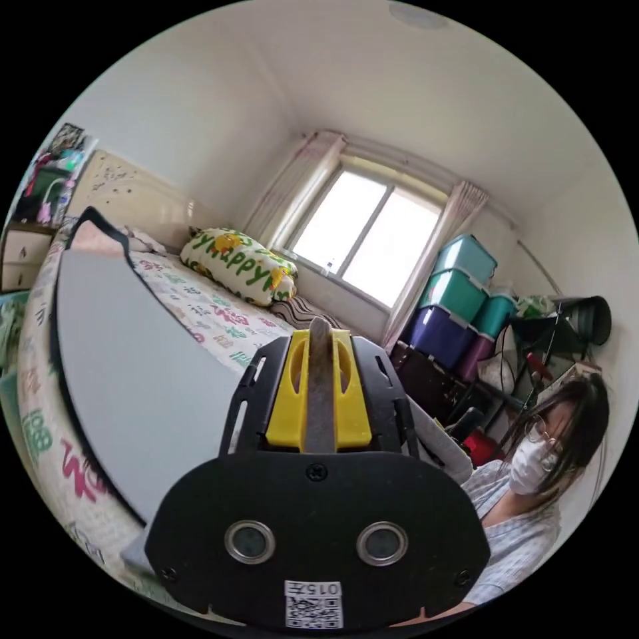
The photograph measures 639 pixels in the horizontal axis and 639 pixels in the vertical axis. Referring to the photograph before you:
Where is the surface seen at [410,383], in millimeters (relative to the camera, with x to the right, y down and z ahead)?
(586, 375, 1119)

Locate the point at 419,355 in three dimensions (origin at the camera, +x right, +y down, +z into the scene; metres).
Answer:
(0.632, 0.192, 1.106)

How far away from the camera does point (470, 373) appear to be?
1.016m

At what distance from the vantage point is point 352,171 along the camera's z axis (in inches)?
75.16

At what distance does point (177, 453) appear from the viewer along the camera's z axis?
21.1 cm

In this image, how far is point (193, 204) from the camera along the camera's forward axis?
4.666 feet

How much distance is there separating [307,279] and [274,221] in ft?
2.448

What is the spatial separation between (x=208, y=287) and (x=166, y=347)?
0.909m

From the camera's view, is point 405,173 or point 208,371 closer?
point 208,371

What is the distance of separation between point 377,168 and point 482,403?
8.726 feet

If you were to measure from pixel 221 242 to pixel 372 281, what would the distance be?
59.10 inches

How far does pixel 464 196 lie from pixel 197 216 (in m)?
2.877

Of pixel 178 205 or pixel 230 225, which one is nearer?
pixel 178 205

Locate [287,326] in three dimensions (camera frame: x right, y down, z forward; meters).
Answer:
(-0.258, 0.004, 1.408)

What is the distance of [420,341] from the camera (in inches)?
45.86

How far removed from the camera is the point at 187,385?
365mm

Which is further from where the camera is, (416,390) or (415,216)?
(415,216)

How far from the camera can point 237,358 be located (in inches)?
25.00

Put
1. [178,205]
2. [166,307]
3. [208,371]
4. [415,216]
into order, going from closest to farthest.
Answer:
[208,371] < [166,307] < [178,205] < [415,216]

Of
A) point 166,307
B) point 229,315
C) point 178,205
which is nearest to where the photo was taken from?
point 166,307

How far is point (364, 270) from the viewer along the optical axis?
1936mm

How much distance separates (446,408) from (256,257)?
179.1cm

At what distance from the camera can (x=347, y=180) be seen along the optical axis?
6.353 ft
